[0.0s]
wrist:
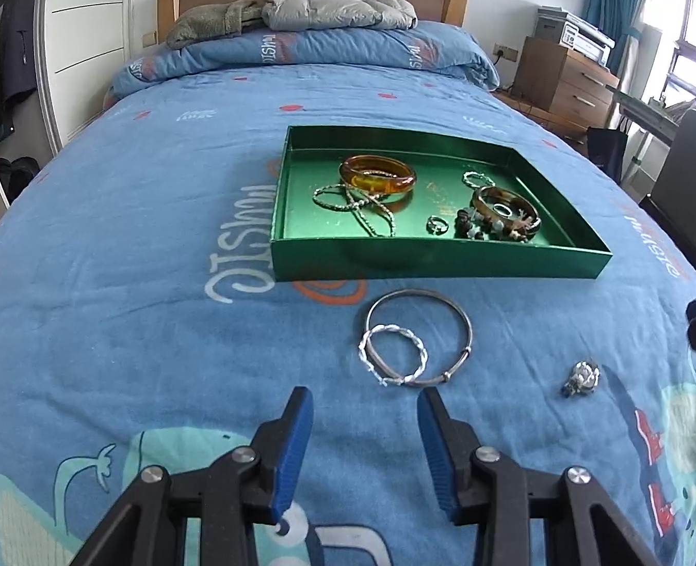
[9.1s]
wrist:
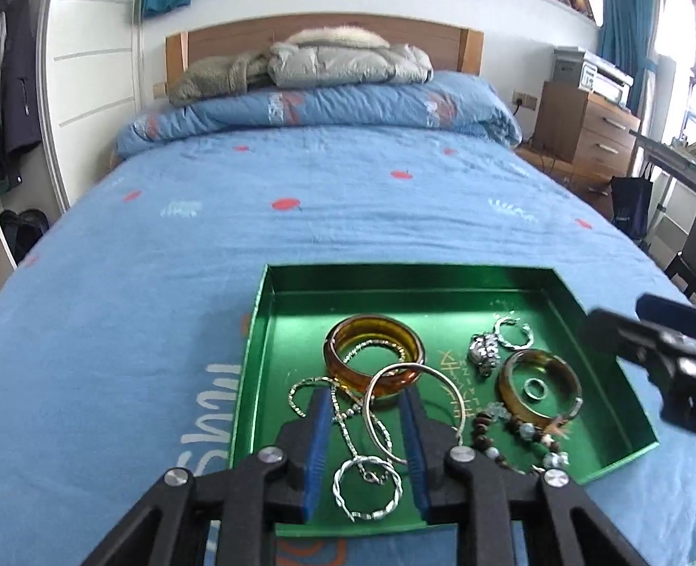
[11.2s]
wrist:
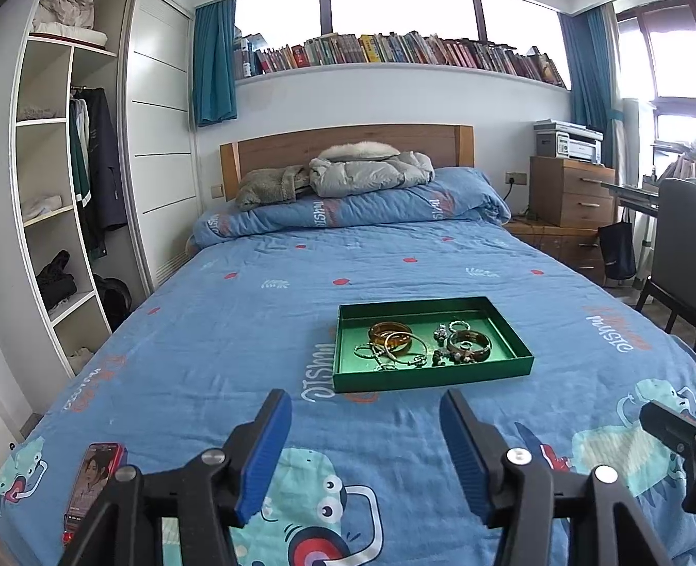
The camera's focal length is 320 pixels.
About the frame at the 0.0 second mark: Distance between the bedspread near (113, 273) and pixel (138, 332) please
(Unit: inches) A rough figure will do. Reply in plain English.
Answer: 3 in or so.
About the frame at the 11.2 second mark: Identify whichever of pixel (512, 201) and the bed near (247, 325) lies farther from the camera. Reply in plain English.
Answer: Pixel (512, 201) is more distant.
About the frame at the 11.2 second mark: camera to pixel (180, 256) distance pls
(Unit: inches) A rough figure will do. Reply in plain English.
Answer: 66 in, roughly.
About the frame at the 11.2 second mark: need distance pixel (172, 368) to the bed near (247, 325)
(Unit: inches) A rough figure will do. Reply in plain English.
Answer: approx 7 in
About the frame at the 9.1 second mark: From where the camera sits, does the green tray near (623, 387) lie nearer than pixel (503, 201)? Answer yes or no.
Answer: yes
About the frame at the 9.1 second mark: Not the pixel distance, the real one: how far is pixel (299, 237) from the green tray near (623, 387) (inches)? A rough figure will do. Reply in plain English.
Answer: Roughly 15 in.
